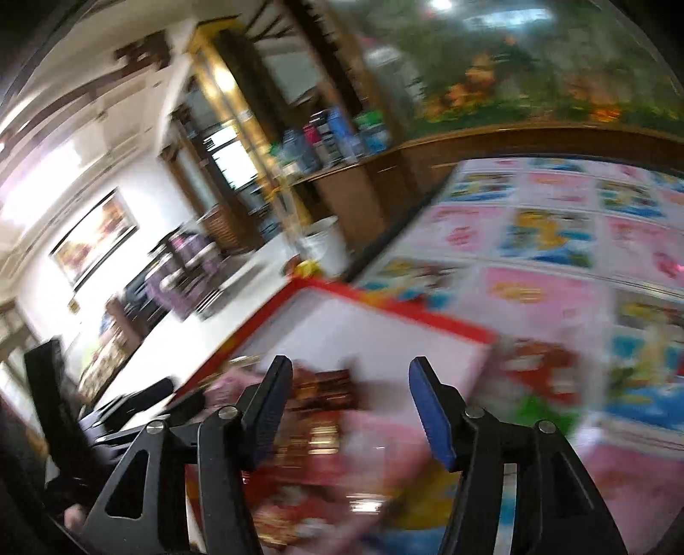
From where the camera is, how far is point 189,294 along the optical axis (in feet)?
8.59

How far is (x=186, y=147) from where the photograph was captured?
2744mm

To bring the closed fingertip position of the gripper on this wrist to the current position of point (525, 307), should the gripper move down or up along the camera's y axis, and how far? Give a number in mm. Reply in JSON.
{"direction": "up", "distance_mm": 24}

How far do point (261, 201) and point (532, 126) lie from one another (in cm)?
373.1

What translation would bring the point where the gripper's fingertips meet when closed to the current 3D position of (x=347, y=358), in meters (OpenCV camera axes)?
(-0.003, 0.025, 0.114)

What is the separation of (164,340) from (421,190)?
3248 millimetres

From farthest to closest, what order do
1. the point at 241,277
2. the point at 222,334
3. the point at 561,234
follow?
the point at 241,277 > the point at 222,334 > the point at 561,234

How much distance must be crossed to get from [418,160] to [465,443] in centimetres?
147.2

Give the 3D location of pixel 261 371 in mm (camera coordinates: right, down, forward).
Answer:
(-96, 85, 268)

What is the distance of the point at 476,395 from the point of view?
16.7 cm

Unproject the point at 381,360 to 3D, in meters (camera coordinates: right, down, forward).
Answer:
(0.028, 0.059, 0.226)

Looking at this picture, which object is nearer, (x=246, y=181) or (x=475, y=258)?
(x=475, y=258)

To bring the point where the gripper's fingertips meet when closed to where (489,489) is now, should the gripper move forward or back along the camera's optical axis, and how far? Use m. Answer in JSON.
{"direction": "back", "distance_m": 0.087}

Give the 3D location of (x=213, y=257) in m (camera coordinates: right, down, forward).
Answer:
(-1.665, -0.448, 2.894)

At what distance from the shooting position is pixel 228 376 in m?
0.22

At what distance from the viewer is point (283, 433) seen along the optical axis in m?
0.17

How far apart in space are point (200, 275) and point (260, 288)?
91.0cm

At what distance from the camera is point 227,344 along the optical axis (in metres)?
0.30

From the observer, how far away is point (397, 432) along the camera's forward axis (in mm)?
157

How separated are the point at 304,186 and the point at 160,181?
11.975ft

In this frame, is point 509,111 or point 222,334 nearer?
point 509,111

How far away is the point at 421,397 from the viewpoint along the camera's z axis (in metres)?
0.10

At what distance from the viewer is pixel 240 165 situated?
3.49m

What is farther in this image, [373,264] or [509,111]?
[509,111]

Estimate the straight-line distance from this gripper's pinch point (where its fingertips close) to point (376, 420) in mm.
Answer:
66

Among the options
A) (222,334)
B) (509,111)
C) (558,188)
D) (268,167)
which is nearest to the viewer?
(558,188)

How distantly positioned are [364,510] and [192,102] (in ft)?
13.83
